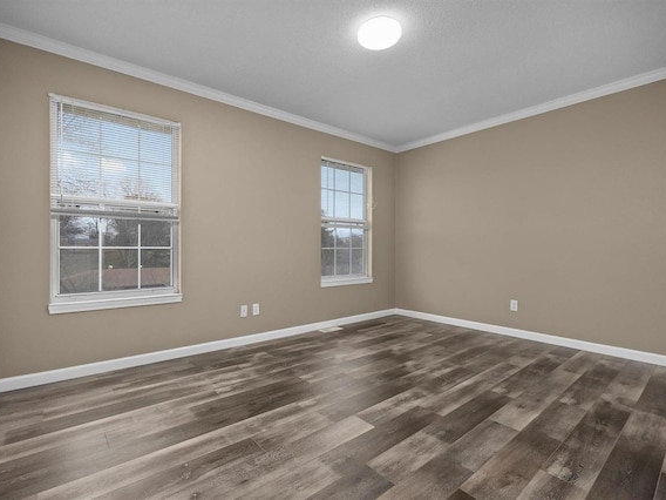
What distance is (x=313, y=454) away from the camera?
1764 mm

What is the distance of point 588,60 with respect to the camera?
300 centimetres

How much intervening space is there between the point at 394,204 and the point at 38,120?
4347 millimetres

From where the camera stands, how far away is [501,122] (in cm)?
428

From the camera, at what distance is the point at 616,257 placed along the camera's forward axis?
3.46 meters

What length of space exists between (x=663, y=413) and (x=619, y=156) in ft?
7.74

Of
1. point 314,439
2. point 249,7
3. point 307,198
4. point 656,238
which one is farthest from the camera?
point 307,198

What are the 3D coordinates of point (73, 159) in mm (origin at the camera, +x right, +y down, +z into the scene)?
(-2092, -730, 2719)

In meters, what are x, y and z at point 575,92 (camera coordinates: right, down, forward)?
(2.44, -1.59, 3.59)

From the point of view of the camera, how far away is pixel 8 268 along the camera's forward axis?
246 centimetres

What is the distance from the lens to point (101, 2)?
2239mm

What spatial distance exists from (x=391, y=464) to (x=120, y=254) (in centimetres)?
271

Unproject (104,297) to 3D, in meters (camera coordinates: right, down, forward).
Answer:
(-1.94, 0.40, 2.88)

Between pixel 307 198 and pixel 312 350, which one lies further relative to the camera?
pixel 307 198

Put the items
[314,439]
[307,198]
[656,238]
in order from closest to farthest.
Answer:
1. [314,439]
2. [656,238]
3. [307,198]

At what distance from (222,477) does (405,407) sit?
121 cm

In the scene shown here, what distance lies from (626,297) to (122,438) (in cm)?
429

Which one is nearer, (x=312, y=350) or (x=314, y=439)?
(x=314, y=439)

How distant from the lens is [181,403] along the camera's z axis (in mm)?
2313

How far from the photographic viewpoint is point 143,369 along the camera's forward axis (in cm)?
292

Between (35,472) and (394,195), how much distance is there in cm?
494

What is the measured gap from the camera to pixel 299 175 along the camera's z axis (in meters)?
4.25

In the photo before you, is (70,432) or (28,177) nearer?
(70,432)
